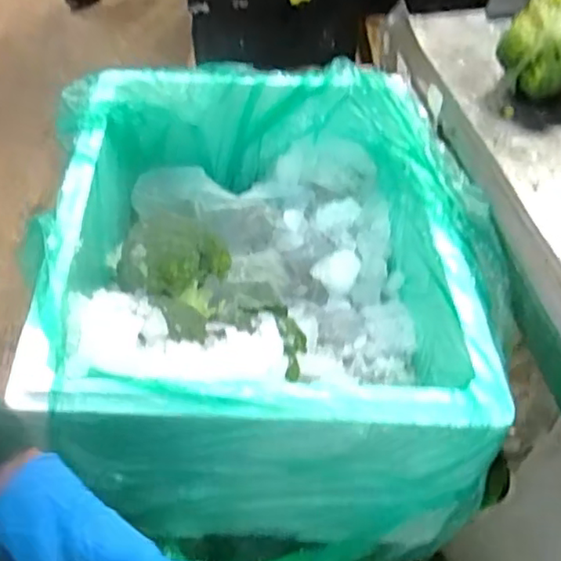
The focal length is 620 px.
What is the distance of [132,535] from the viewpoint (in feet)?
1.121

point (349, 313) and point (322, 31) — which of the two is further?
point (322, 31)

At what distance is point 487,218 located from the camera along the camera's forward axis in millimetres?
642

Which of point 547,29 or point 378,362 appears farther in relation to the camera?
point 547,29

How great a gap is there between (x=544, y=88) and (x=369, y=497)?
20.01 inches

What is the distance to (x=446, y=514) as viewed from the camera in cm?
57.8

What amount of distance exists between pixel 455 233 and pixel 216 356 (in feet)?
0.878

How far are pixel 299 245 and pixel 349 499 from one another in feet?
1.153

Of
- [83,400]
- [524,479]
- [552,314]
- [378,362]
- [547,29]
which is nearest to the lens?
[83,400]

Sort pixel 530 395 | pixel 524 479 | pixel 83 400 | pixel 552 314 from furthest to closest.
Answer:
pixel 530 395 > pixel 524 479 > pixel 552 314 > pixel 83 400

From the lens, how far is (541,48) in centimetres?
73.3

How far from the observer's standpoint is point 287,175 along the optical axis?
2.863ft

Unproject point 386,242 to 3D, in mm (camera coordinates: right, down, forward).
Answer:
(126, -43, 774)

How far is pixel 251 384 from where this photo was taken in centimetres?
50.3

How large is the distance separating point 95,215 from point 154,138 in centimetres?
16.0

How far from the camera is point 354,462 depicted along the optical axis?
1.735ft

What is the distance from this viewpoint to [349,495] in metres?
0.570

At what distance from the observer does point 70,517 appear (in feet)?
1.140

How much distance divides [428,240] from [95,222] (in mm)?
380

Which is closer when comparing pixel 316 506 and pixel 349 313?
pixel 316 506

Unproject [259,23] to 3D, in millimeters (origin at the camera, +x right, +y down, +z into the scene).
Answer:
(-76, -812, 2087)

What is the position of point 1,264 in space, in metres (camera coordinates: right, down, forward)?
(-0.881, -0.048, 1.900)

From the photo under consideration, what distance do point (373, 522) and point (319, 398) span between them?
7.24 inches
